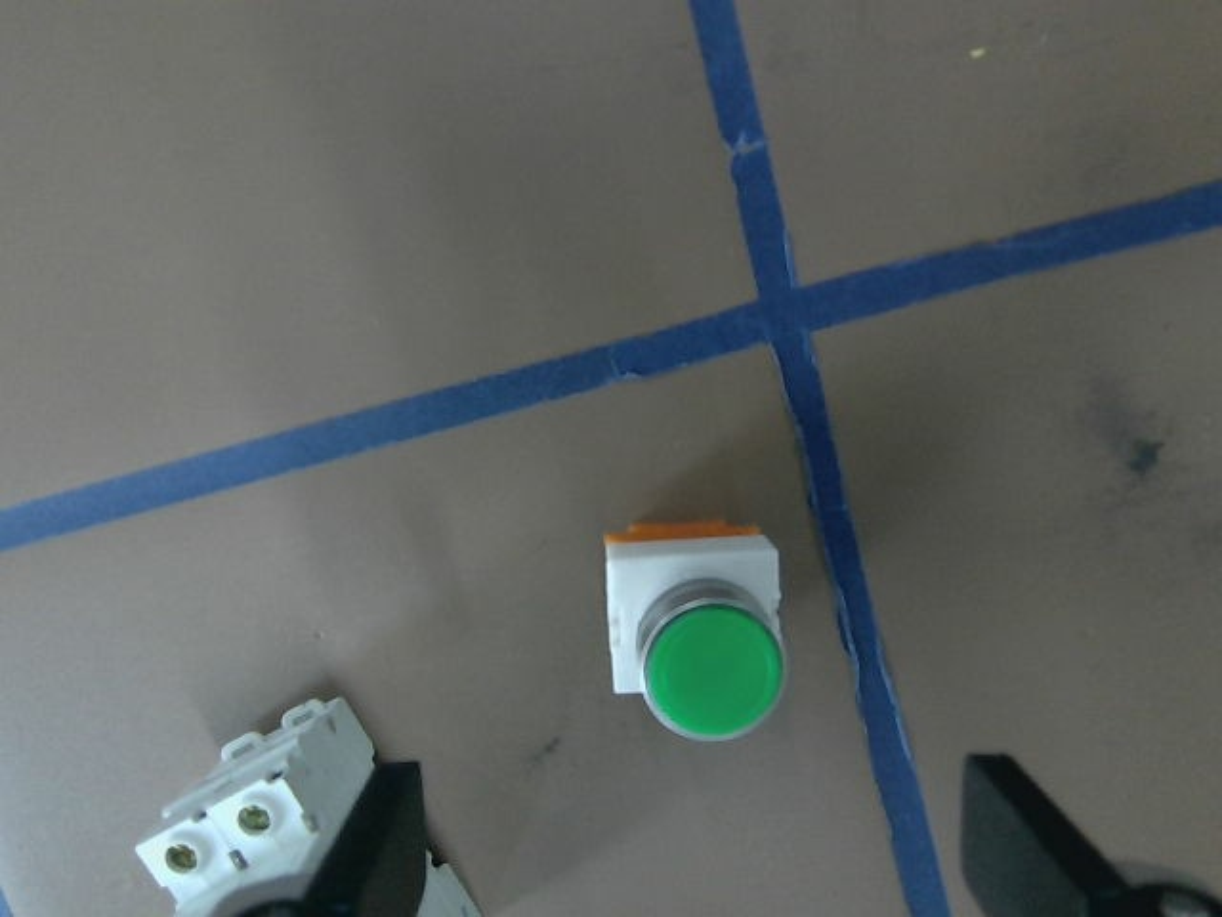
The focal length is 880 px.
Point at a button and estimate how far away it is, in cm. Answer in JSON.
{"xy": [697, 640], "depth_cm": 15.9}
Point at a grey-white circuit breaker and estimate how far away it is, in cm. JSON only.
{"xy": [251, 824], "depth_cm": 18.5}
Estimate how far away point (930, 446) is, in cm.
21.6
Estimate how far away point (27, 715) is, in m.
0.221
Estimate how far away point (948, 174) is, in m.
0.207
